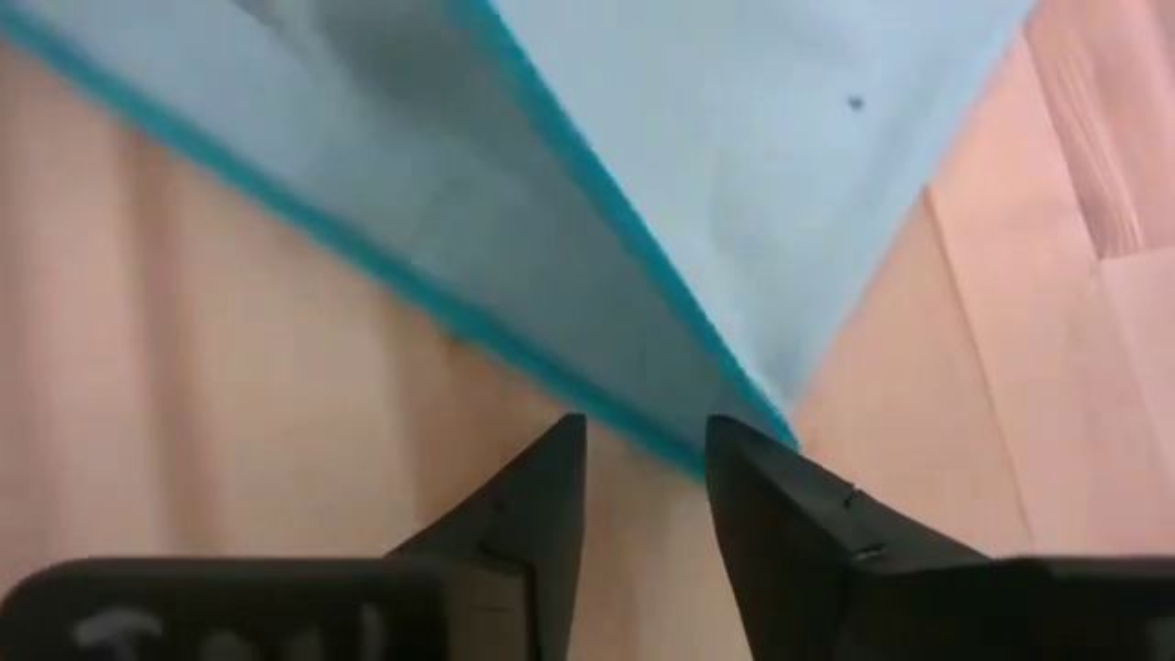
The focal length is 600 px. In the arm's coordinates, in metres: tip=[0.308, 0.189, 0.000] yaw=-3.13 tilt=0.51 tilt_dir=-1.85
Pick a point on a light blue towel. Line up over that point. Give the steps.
Light blue towel: pixel (617, 173)
Spot straight below the gripper: (631, 433)
Error right in the image ≈ -0.002 m
Error up in the image ≈ 0.055 m
Image right, in the arm's axes = (cos(yaw), sin(yaw)) = (cos(-3.13), sin(-3.13)) = (-1.000, -0.012)
Image up, in the arm's axes = (-sin(yaw), cos(yaw)) = (0.012, -1.000)
Move = error right * image right + error up * image up = -0.002 * (-1.000, -0.012) + 0.055 * (0.012, -1.000) = (0.003, -0.055) m
New position = tip + move = (0.308, 0.189) + (0.003, -0.055) = (0.311, 0.134) m
Distance to move = sqrt(0.003^2 + (-0.055)^2) = 0.055 m
Lined up to begin with (within 0.02 m)? 0.055 >= 0.02, so no
